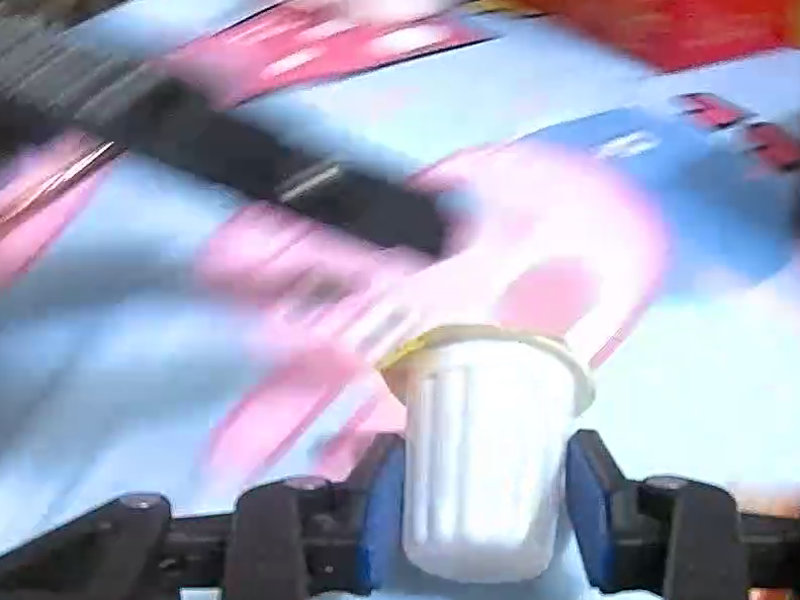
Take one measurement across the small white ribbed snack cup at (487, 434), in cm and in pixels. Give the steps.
True size: about 4.4 cm
Endpoints: (487, 325), (487, 584)
Size in pixels = 584 - 325 = 259 px
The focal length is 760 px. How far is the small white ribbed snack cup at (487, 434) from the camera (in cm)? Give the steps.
Distance from the camera = focal length * true size / size in pixels = 760 * 4.4 / 259 = 12.9 cm
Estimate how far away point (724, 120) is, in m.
0.303
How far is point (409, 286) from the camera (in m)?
0.231
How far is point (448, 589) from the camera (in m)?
0.148
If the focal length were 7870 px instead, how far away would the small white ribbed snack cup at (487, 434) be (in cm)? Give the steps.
Distance from the camera = focal length * true size / size in pixels = 7870 * 4.4 / 259 = 133.7 cm
